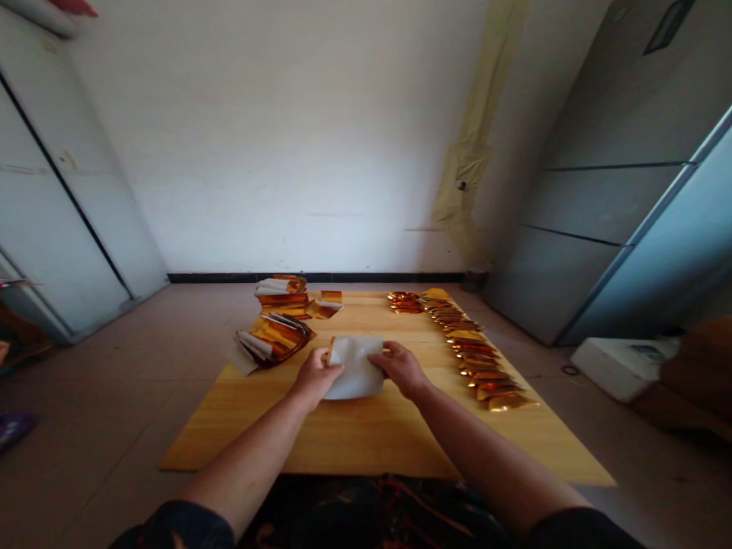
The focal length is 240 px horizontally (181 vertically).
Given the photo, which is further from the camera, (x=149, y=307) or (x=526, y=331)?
(x=149, y=307)

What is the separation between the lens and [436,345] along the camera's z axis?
0.588m

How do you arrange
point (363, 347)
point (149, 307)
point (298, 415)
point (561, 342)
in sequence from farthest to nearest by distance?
1. point (149, 307)
2. point (561, 342)
3. point (363, 347)
4. point (298, 415)

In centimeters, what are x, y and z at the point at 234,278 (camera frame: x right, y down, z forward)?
(-108.5, 4.0, 187.8)

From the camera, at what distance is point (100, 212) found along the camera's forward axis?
46.90 inches

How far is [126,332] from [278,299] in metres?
1.423

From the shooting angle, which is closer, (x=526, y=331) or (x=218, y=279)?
(x=526, y=331)

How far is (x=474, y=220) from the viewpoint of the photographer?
1.847 meters

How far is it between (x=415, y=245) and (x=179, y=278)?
1948 millimetres

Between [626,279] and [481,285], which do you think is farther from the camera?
[481,285]

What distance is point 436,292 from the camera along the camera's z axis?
0.853 m

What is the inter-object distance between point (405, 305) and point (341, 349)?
1.113ft

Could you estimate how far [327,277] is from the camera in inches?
78.32

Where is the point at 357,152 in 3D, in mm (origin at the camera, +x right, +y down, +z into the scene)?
(-59, -1033, 1521)

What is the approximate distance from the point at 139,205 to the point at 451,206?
7.034 feet

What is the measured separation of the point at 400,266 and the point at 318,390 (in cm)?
169.7

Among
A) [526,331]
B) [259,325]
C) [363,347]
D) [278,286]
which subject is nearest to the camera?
[363,347]

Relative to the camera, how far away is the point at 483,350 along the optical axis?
22.86 inches

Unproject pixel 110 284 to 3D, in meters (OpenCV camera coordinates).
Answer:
(-1.534, 0.079, 1.283)

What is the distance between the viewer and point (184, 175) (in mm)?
1410

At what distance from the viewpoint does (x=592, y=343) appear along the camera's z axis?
121.2 cm

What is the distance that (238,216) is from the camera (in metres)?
1.606

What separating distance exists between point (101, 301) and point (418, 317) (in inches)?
70.05
